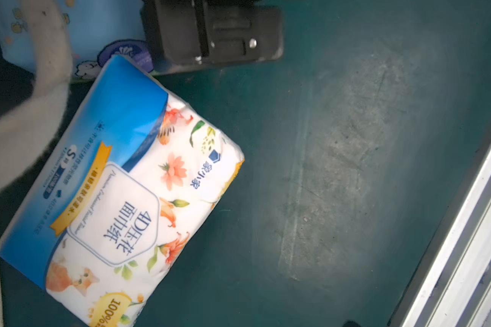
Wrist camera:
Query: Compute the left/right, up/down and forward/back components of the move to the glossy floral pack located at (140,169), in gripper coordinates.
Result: Left 3.5 centimetres, up 3.4 centimetres, forward 5.1 centimetres.
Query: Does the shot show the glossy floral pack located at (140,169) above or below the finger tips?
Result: Above.
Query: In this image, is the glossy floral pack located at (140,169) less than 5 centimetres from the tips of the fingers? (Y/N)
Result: N.
